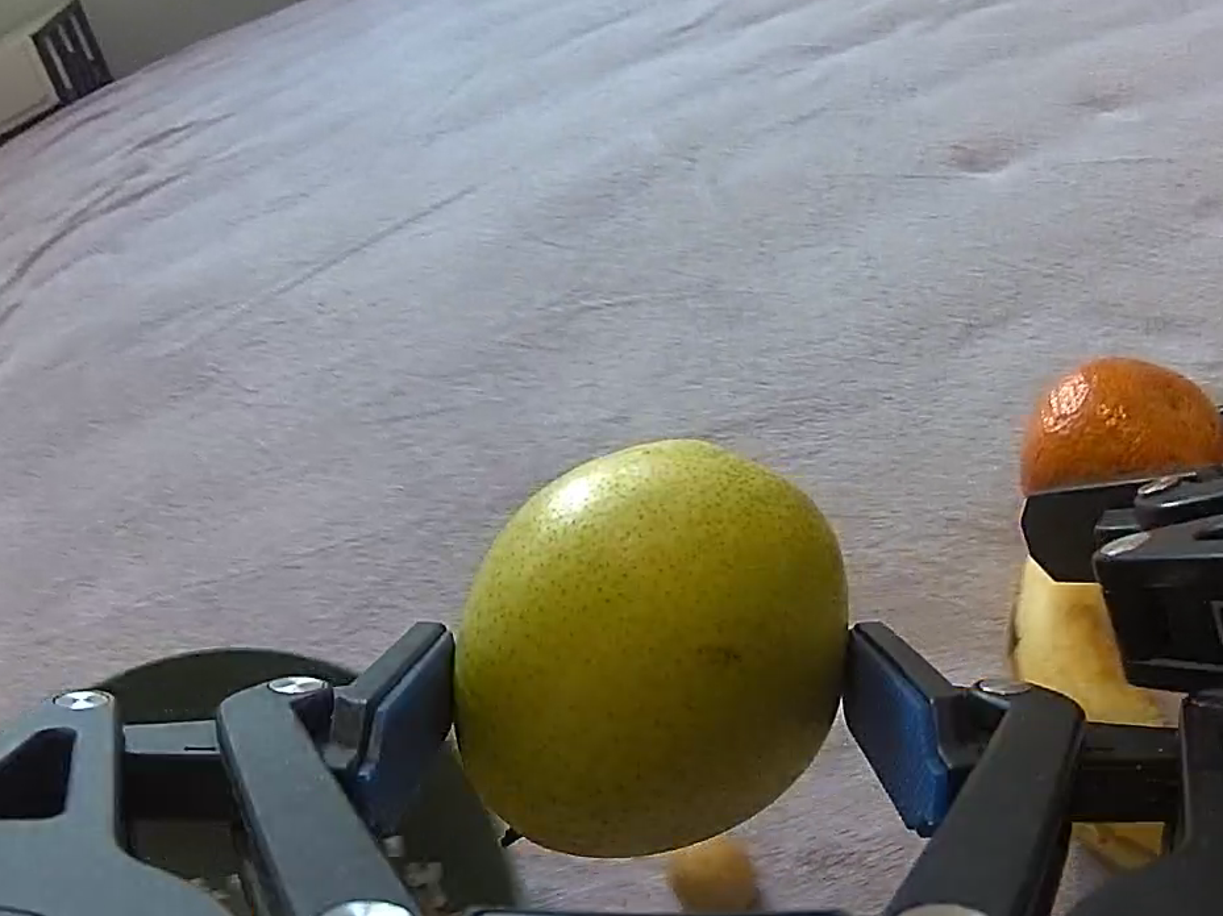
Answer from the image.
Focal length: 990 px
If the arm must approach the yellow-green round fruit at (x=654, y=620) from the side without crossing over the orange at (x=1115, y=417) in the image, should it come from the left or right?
left
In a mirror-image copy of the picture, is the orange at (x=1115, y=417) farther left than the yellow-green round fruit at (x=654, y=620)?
yes
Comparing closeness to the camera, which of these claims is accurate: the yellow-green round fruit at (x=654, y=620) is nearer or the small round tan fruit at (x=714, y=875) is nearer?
the yellow-green round fruit is nearer
